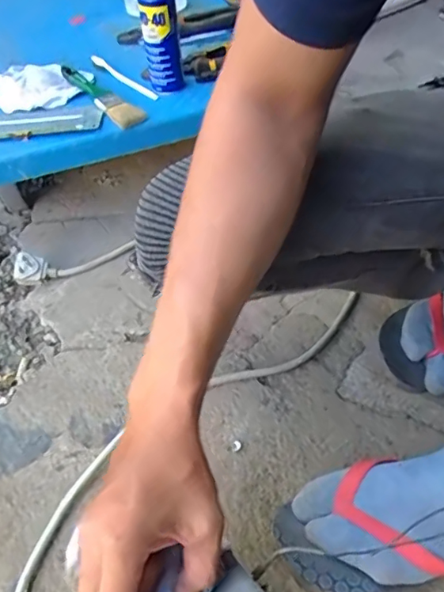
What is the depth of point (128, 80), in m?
0.822
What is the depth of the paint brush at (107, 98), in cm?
78.0
